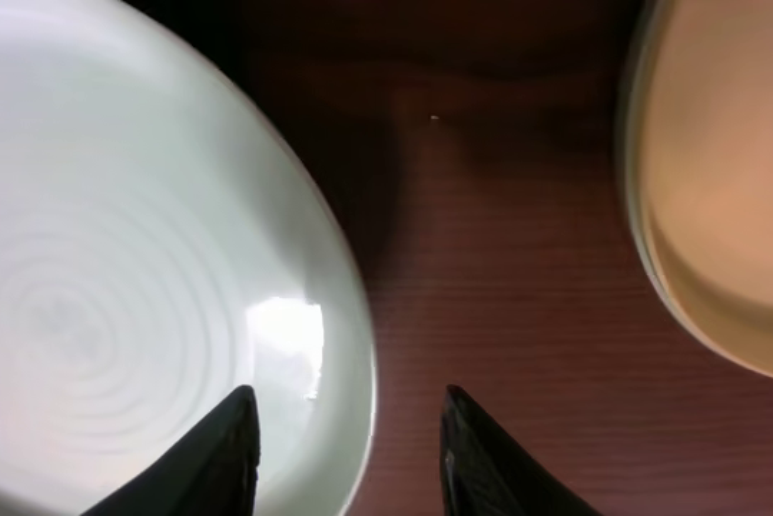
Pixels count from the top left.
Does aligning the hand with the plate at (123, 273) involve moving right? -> no
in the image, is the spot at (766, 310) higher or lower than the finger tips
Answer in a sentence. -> In the image, the spot at (766, 310) appears higher than the finger tips.
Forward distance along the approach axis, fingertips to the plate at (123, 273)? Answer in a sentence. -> In the pointing direction, the distance still to close between the jaws and the plate at (123, 273) is 6.0 cm.
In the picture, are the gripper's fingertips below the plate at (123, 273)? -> Yes.
